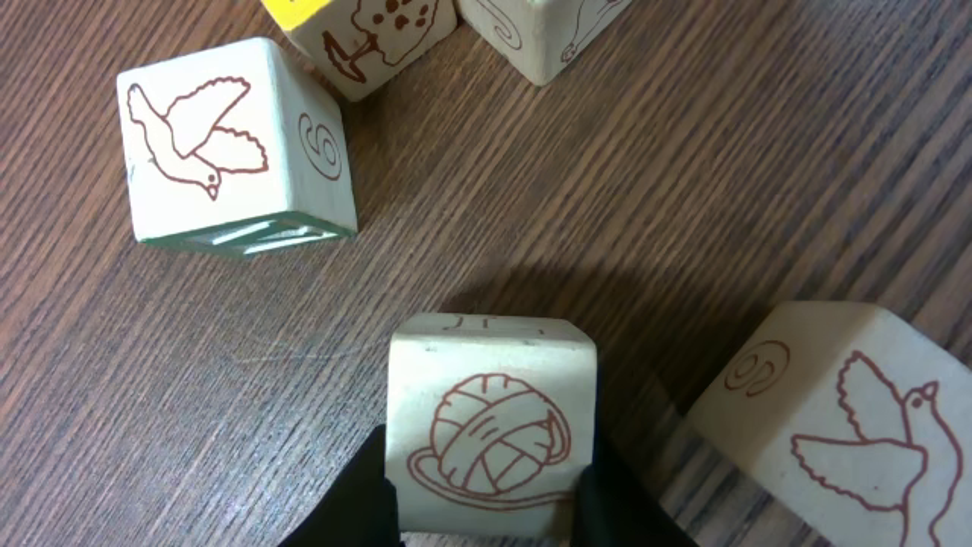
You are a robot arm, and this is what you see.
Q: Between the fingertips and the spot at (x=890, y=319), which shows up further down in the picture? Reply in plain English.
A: The fingertips are further down in the picture.
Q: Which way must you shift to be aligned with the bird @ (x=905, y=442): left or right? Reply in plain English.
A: The lateral correction needed for the bird @ (x=905, y=442) is to the right.
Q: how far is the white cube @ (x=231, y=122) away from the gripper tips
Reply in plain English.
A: Measured at the fingertips, my distance to the white cube @ (x=231, y=122) is 73 mm.
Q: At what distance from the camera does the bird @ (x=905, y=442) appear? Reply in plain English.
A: The z-distance from the camera to the bird @ (x=905, y=442) is 66 mm.
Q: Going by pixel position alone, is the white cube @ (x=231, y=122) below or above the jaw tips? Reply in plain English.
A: In the picture, the white cube @ (x=231, y=122) is above the jaw tips.
